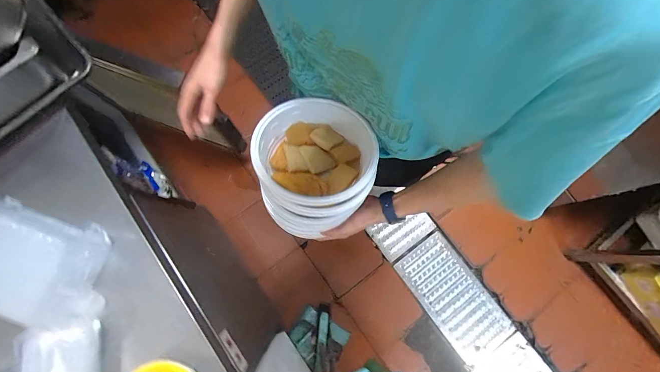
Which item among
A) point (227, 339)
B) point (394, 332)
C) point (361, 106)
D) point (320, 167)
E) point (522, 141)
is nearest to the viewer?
point (522, 141)

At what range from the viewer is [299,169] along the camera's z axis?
0.44 m

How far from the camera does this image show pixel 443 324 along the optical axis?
1449mm

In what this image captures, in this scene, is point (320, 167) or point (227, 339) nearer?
point (320, 167)

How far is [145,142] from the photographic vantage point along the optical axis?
1.31m

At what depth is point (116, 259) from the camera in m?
0.68

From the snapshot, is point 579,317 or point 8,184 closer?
point 8,184

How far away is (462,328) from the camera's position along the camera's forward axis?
4.786ft

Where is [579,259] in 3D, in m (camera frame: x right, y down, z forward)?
(1.182, 0.348, 1.447)

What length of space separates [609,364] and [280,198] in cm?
182.8

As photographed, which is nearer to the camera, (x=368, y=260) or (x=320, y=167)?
(x=320, y=167)

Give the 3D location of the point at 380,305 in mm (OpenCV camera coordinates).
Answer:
(236, 554, 1419)

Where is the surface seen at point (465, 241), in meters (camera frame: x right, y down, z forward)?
(0.680, 0.277, 1.537)

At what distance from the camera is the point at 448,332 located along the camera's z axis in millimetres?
1442

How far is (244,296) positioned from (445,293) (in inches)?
38.21

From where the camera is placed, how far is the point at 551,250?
4.922ft

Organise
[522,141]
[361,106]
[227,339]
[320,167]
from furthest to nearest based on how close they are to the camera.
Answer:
[227,339], [320,167], [361,106], [522,141]

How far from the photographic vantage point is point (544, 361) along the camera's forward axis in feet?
4.59

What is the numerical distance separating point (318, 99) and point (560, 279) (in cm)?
162.0

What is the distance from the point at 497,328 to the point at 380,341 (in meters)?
0.58

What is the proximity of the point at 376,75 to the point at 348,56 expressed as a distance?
0.120 feet

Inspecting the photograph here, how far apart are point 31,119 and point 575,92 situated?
3.150 feet

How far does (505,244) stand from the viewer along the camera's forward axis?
154.0 centimetres
